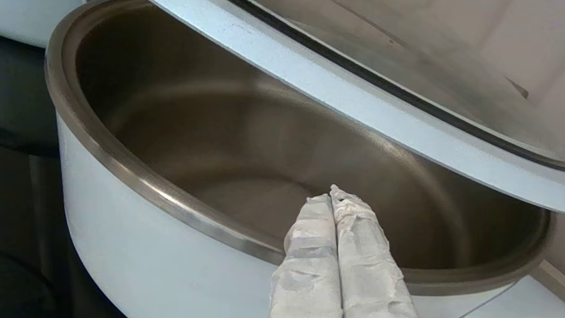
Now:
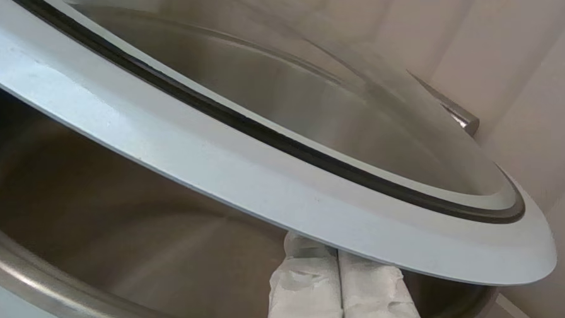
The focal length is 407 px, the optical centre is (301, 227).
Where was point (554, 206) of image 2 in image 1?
out of view
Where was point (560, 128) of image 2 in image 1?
out of view
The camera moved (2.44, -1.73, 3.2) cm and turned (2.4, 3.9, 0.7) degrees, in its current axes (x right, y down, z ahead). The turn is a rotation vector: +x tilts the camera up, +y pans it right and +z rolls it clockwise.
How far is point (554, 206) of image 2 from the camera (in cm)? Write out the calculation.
Match in image 1: out of view, so can't triangulate
Depth ≈ 33.0 cm
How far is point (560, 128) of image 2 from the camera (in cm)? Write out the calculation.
Match in image 1: out of view, so can't triangulate
Depth ≈ 31.8 cm
